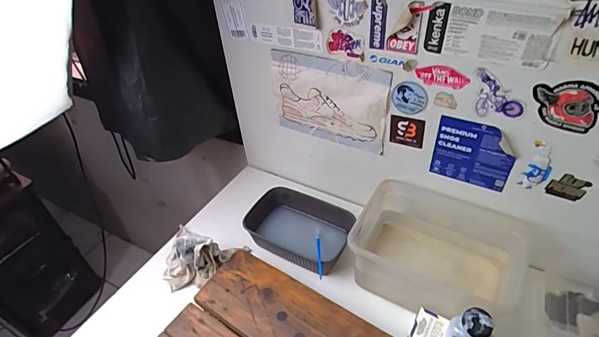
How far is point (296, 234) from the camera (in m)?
0.568
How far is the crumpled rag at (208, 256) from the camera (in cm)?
54.7
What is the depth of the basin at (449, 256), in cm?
50.8
